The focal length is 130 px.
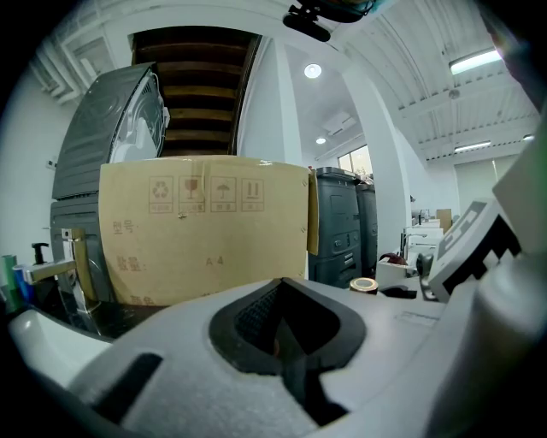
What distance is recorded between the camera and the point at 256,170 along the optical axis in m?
0.267

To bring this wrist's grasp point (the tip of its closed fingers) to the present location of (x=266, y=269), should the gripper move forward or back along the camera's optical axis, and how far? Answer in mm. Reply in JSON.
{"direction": "forward", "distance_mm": 188}

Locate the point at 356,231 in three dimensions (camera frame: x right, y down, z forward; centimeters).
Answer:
(59.7, 11.2, 88.3)

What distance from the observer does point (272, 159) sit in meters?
0.679

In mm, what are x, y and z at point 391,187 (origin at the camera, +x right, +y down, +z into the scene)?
(870, -220, 783)

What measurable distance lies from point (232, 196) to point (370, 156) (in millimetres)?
1202

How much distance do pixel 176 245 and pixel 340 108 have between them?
220.70 inches

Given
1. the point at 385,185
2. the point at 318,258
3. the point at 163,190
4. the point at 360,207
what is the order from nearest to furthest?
the point at 163,190 < the point at 318,258 < the point at 385,185 < the point at 360,207

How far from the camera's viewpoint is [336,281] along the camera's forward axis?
0.744 m

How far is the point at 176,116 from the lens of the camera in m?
1.012

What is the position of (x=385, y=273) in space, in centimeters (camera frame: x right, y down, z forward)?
(47.3, 24.9, 44.0)

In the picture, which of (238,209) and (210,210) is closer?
(210,210)

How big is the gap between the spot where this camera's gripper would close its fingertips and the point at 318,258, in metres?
0.713

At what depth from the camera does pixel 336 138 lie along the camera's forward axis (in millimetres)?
5035

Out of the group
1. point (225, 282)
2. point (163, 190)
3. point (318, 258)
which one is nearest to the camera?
point (163, 190)

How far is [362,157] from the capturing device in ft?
15.477

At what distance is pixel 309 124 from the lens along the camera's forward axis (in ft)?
14.643

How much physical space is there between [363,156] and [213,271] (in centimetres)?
646.2

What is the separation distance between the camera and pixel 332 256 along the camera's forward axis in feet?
2.460

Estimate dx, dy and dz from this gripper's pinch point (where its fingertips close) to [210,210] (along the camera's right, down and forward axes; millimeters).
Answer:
(-138, -66, 123)

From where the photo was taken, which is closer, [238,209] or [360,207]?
[238,209]

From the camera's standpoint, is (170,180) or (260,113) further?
(260,113)

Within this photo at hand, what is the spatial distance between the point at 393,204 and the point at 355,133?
5.552m

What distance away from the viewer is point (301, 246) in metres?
0.343

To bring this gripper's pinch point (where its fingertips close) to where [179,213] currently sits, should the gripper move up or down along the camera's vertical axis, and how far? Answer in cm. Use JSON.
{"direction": "up", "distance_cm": 5.9}

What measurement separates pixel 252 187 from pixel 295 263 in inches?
8.97

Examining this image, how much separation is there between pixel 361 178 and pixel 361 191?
1.254ft
